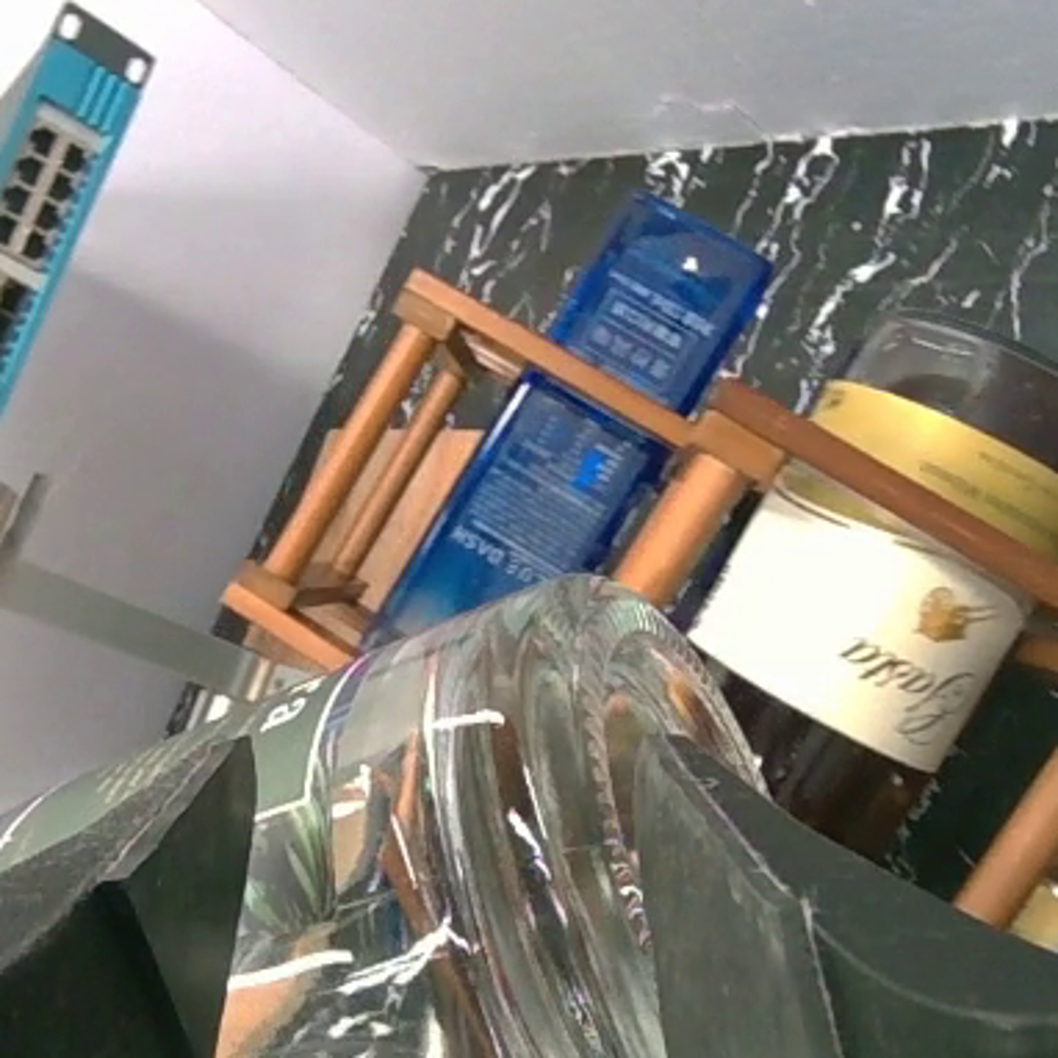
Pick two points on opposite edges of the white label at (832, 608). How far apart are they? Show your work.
Real size: about 7.1 cm
Endpoints: (735, 554), (982, 691)
Apparent size = sqrt((982 - 735)^2 + (691 - 554)^2) = 282 px
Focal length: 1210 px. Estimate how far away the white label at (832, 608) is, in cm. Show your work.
Distance from the camera = focal length * real size / apparent size = 1210 * 7.1 / 282 = 30.5 cm
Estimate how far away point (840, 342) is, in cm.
56.9
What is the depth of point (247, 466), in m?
0.936
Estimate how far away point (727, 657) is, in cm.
31.7
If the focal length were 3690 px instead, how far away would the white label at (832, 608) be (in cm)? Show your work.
Distance from the camera = focal length * real size / apparent size = 3690 * 7.1 / 282 = 92.9 cm
